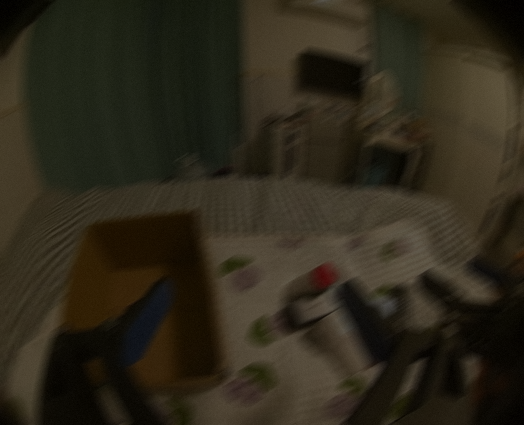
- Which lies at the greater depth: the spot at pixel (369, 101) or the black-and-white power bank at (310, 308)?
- the spot at pixel (369, 101)
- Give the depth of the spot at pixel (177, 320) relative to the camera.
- approx. 0.8 ft
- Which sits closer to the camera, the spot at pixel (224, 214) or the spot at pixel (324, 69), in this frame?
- the spot at pixel (224, 214)
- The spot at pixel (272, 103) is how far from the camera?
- approx. 5.8 ft
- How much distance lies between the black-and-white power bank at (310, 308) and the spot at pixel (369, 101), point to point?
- approx. 7.4 ft
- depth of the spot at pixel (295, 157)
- approx. 5.6 ft
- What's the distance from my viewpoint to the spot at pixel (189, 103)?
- approx. 5.8 ft
